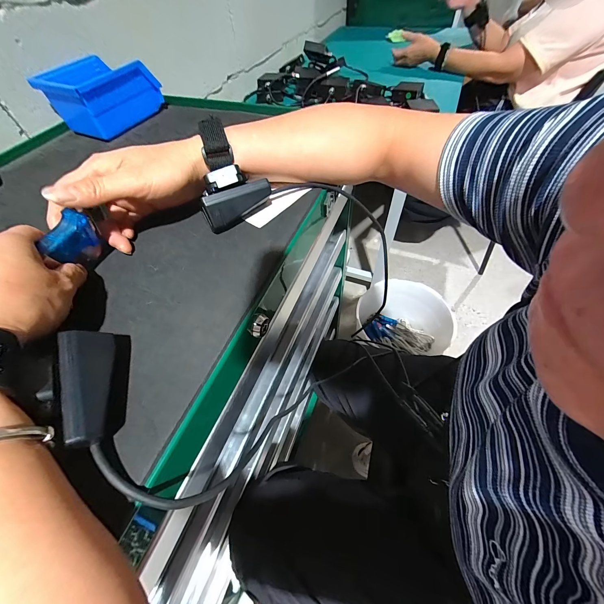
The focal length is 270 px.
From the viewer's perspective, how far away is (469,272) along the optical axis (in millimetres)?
1317

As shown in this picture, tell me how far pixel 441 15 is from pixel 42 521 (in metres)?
1.78

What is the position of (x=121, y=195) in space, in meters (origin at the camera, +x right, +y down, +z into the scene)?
(-0.152, -0.090, 0.225)

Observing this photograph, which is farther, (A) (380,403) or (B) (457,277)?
(B) (457,277)

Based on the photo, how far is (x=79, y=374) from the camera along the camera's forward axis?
15.7 centimetres

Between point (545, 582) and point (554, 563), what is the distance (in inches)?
0.47

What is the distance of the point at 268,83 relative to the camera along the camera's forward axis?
79.7cm

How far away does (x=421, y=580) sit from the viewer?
29.8cm

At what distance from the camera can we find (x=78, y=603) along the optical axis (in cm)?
10.1

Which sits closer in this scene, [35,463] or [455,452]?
[35,463]

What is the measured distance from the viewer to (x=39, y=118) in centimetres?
42.3

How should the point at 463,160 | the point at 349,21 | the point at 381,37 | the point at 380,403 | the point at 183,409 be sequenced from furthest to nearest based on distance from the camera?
1. the point at 349,21
2. the point at 381,37
3. the point at 380,403
4. the point at 463,160
5. the point at 183,409

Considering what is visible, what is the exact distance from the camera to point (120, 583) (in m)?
0.11

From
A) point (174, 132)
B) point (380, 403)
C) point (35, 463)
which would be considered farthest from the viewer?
point (380, 403)

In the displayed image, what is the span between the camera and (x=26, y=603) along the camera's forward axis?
0.309 feet

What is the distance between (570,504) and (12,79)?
760 mm

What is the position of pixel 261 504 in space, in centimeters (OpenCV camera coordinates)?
(-4.8, 24.2, 32.0)

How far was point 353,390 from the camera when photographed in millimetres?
539

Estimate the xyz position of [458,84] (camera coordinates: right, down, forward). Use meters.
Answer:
(0.463, -0.643, 0.793)

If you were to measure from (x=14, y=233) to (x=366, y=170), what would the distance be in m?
0.31

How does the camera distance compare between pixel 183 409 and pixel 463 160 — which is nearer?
pixel 183 409

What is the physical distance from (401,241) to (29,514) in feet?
5.12

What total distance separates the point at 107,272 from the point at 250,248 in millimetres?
138
